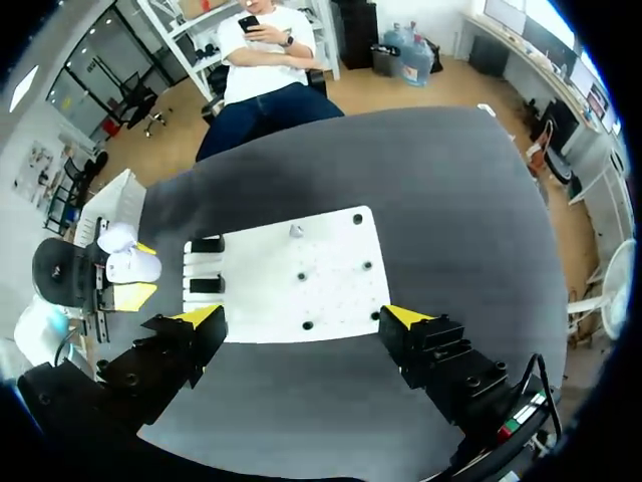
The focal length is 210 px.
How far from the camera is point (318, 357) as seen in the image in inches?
9.05

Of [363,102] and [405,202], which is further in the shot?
[363,102]

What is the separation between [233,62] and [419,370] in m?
1.148

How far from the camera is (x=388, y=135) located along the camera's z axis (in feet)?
1.044

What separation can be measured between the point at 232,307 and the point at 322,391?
16.5cm

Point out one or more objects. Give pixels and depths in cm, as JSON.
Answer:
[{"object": "small white earbud", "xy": [294, 231], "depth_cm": 26.2}, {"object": "board", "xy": [331, 276], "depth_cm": 25.7}]

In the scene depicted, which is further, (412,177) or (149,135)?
(149,135)

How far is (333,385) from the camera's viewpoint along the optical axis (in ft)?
0.702

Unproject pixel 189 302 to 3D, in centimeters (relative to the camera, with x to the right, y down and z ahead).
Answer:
(-18.9, 10.8, 28.4)

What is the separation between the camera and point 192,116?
186.7cm

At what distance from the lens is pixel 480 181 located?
25.7 centimetres

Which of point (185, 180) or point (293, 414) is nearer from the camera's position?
point (293, 414)

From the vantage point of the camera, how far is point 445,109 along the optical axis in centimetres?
31.7

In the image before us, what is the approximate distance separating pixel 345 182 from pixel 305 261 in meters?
0.129

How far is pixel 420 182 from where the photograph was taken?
0.279 meters

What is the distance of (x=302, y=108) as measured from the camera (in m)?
0.709

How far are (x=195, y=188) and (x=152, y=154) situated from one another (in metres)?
2.296

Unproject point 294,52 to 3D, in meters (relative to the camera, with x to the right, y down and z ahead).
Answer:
(-0.069, -0.838, 0.714)
